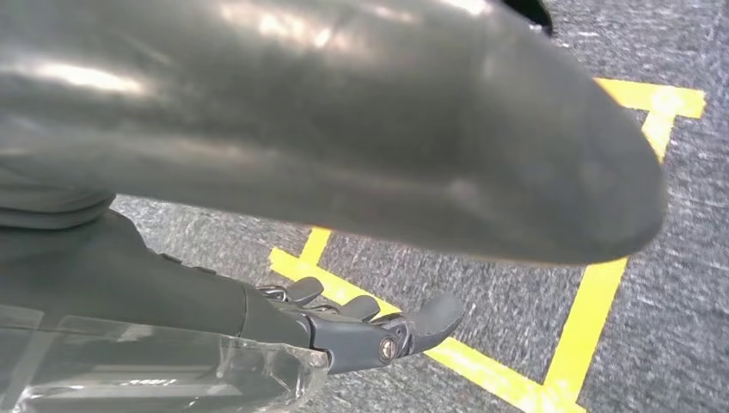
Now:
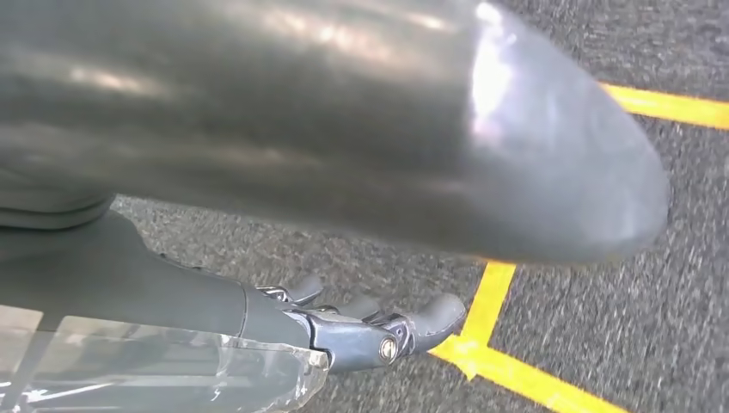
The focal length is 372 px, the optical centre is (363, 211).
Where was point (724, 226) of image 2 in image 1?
out of view
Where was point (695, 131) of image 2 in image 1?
out of view
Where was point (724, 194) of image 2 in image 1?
out of view
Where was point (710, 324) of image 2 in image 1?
out of view
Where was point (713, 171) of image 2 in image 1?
out of view
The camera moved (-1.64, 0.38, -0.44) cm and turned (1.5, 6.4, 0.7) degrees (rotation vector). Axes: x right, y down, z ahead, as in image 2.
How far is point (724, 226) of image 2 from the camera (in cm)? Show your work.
Match in image 1: out of view, so can't triangulate
Estimated depth ≈ 32.2 cm
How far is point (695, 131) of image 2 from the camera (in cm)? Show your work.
Match in image 1: out of view, so can't triangulate
Estimated depth ≈ 34.4 cm
